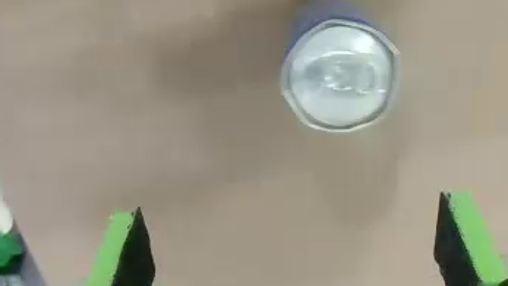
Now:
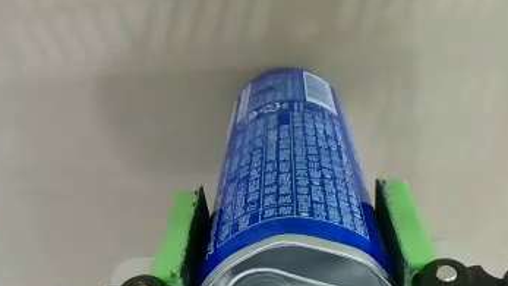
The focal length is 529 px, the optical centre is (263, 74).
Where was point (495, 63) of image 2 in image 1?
out of view
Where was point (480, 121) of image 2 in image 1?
[465, 25]
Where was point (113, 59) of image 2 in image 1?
[203, 13]
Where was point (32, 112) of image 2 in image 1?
[148, 61]
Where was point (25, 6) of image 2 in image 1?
out of view
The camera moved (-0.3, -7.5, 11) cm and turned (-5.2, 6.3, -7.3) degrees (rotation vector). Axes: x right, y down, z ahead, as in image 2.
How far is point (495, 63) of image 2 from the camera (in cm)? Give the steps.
Same point in image 1: out of view, so can't triangulate
Estimated depth ≈ 24.4 cm
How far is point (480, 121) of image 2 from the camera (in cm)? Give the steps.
Same point in image 1: (465, 25)
Lens distortion: too large to triangulate
Estimated depth ≈ 25.4 cm
